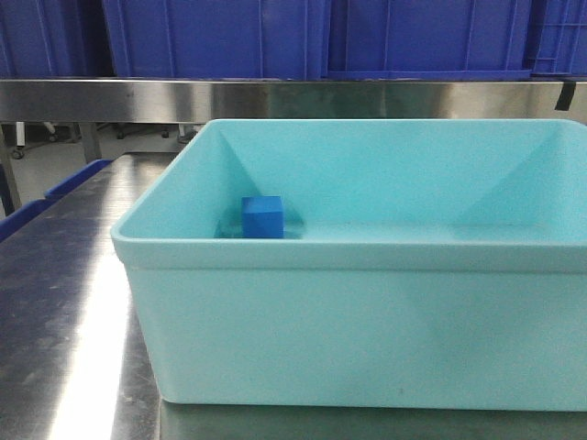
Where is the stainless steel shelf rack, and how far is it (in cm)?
(122, 102), 63.4 cm
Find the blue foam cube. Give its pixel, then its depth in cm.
(263, 216), 37.6 cm
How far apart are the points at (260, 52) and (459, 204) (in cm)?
40.4
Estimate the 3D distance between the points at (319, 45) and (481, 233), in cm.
40.8
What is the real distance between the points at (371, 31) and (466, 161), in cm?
44.1
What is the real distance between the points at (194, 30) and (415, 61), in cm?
37.3
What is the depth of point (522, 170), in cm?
41.2
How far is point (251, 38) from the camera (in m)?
0.676
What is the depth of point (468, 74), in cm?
77.4
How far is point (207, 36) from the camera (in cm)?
67.8
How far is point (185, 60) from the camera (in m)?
0.695
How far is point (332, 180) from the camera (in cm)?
42.1
